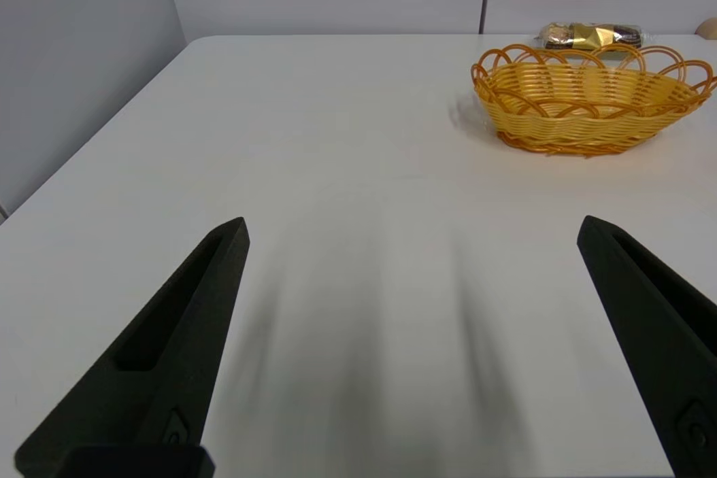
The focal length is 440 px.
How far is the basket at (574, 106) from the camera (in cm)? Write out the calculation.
Real size ≈ 16.1 cm
Edges: (480, 99), (706, 99)
Size in the image = 706 − 480 = 226 px
Distance = focal length × real size ÷ size in the image = 440 × 16.1 ÷ 226 = 31.3 cm
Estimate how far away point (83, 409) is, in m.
0.065
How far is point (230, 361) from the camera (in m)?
0.205
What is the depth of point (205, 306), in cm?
8.7
